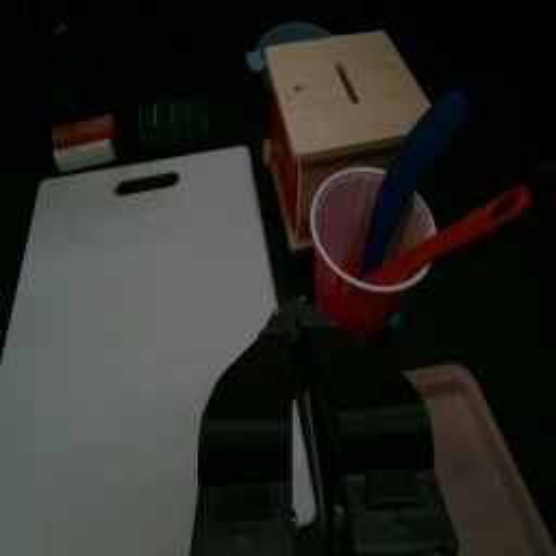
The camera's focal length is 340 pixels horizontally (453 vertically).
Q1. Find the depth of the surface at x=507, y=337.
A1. 13.6 inches

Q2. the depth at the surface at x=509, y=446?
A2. 11.6 inches

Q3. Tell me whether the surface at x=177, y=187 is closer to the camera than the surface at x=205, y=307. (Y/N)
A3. N

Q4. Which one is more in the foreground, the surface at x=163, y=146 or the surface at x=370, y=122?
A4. the surface at x=370, y=122

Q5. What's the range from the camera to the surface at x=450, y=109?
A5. 9.2 inches

